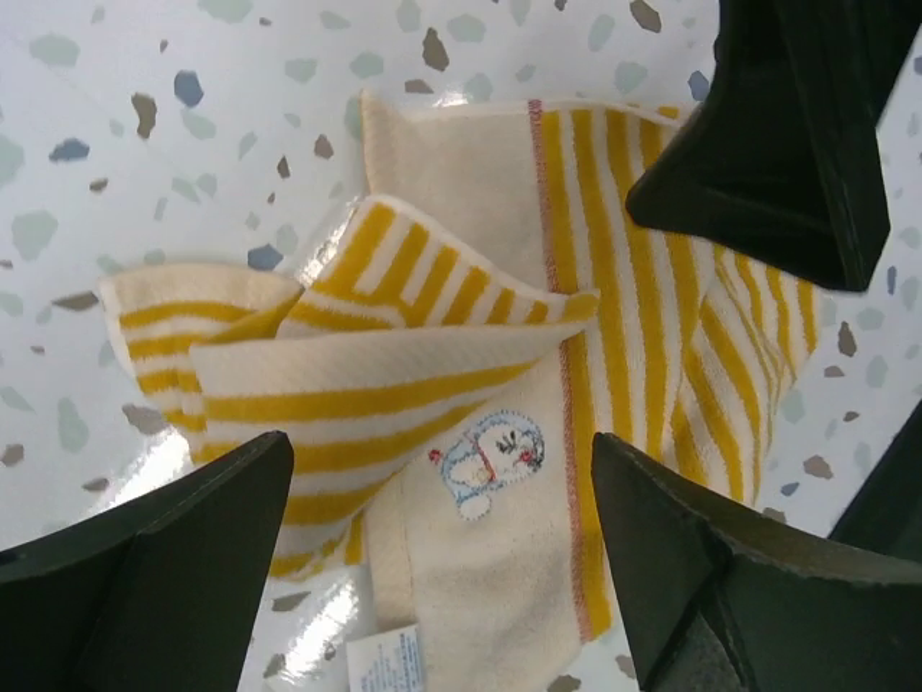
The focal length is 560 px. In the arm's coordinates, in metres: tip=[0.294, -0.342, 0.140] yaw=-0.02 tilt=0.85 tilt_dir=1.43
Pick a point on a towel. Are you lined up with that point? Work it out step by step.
Towel: at (366, 361)
Going straight down, the gripper lands at: (428, 423)
Gap right in the picture ≈ -0.019 m
Gap up in the picture ≈ 0.022 m
Picture right, in the arm's axes = (cos(yaw), sin(yaw)) = (cos(-0.02), sin(-0.02)) = (1.000, -0.020)
Picture up, in the arm's axes = (-sin(yaw), cos(yaw)) = (0.020, 1.000)
Move = gap right × picture right + gap up × picture up = -0.019 × (1.000, -0.020) + 0.022 × (0.020, 1.000) = (-0.019, 0.022) m
Target = tip + move = (0.294, -0.342) + (-0.019, 0.022) = (0.275, -0.320) m
Length of the move = √((-0.019)² + 0.022²) = 0.029 m
Lined up (within 0.02 m)? 0.029 ≥ 0.02, so no
